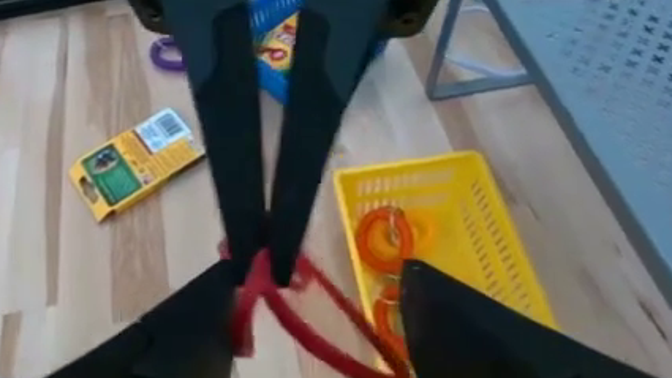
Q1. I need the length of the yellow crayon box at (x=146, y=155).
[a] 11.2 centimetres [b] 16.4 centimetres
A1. a

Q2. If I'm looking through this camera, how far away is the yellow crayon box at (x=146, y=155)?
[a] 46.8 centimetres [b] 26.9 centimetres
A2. a

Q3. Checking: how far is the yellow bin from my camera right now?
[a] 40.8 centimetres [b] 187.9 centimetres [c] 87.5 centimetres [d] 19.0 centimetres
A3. a

